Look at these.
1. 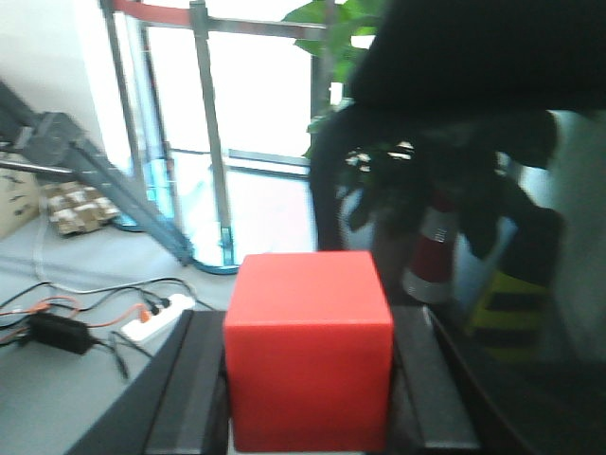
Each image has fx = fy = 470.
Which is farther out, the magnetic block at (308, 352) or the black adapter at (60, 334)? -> Looks like the black adapter.
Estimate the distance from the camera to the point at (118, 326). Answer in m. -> The depth is 1.351 m.
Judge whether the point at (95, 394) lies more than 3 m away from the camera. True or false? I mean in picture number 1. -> False
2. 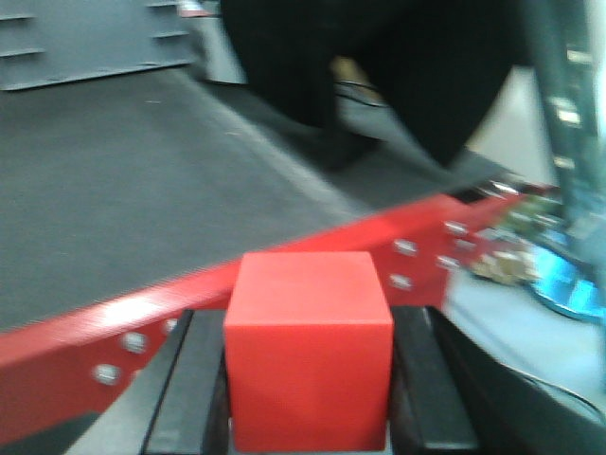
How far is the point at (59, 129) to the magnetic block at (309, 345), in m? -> That's roughly 0.885 m.
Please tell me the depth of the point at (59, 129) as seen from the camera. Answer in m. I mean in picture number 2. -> Looks like 0.845 m.
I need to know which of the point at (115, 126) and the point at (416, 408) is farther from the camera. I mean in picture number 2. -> Probably the point at (115, 126).
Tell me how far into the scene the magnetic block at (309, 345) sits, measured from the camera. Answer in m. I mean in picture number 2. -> I'd say 0.095 m.
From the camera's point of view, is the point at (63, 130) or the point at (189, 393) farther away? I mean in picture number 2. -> The farther one is the point at (63, 130).
